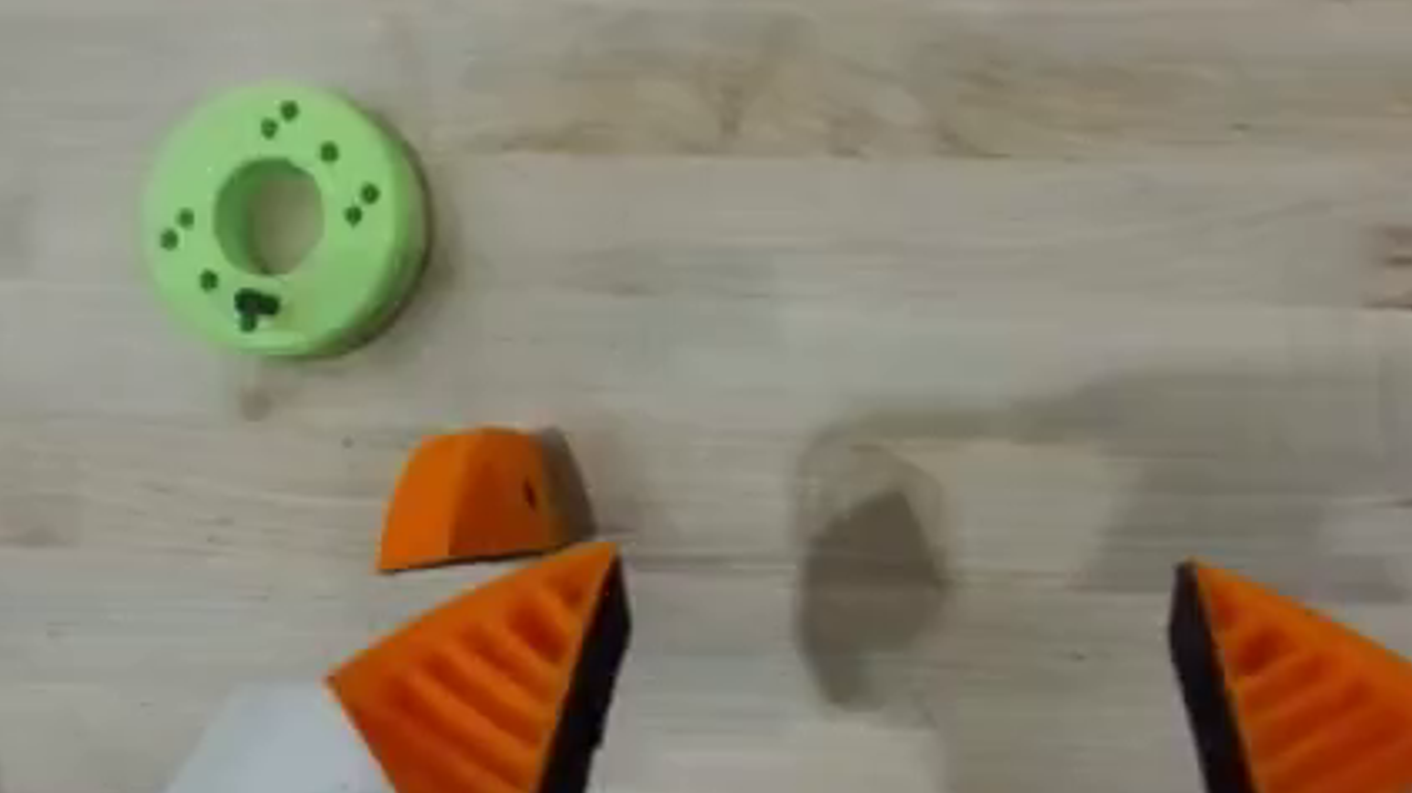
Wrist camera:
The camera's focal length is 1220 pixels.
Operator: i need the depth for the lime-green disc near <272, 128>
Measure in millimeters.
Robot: 396 millimeters
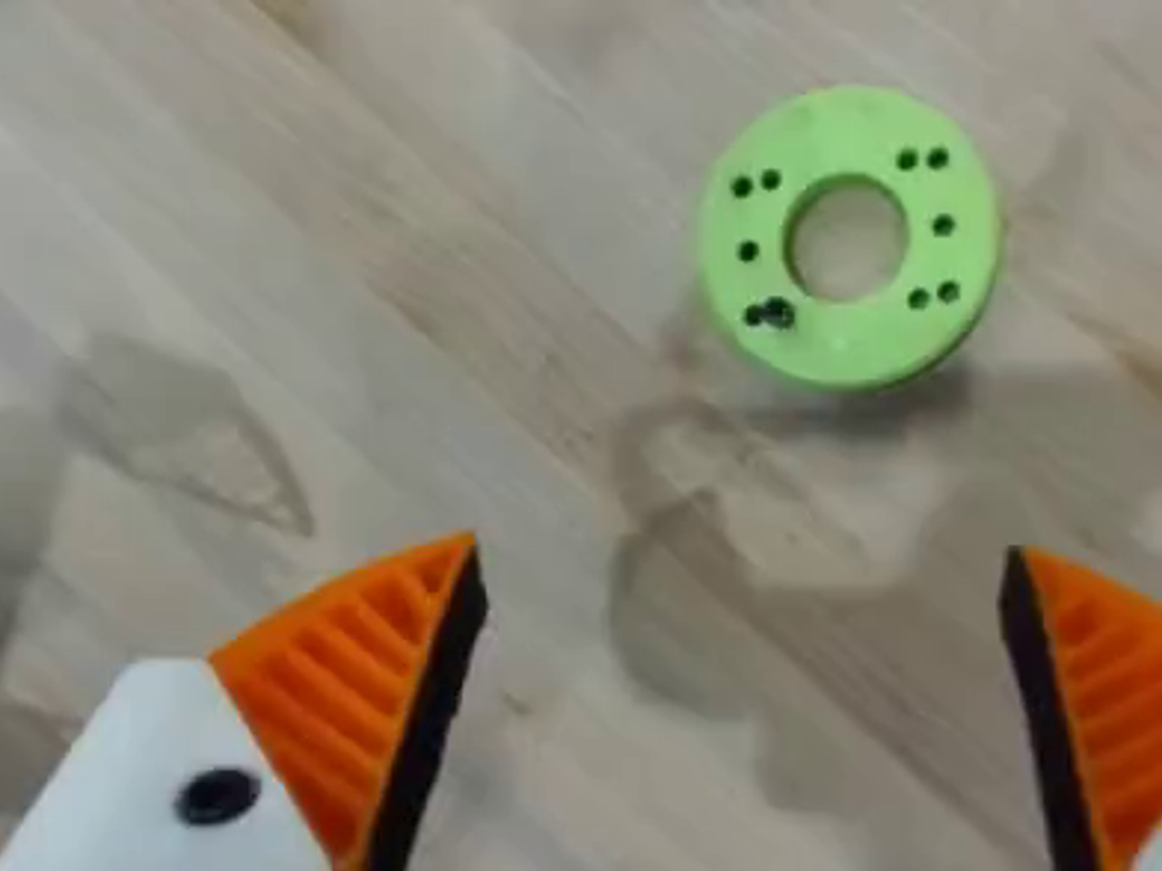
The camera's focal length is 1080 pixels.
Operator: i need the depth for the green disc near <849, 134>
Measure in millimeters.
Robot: 316 millimeters
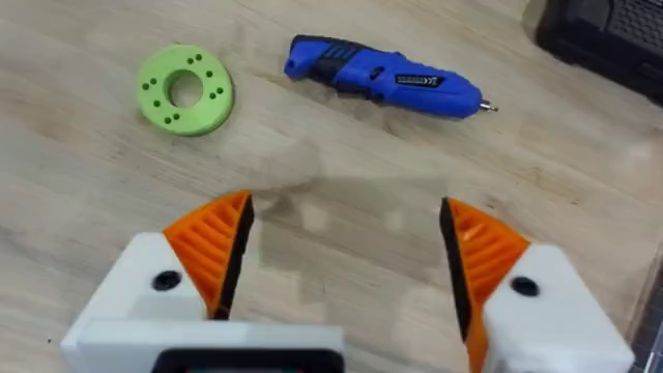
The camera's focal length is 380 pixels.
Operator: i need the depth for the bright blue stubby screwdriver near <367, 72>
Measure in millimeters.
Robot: 371 millimeters
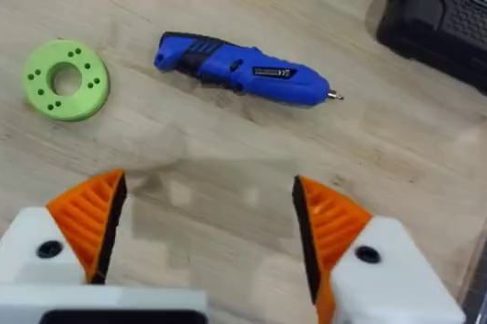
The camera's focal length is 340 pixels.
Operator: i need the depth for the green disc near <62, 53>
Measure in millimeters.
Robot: 367 millimeters
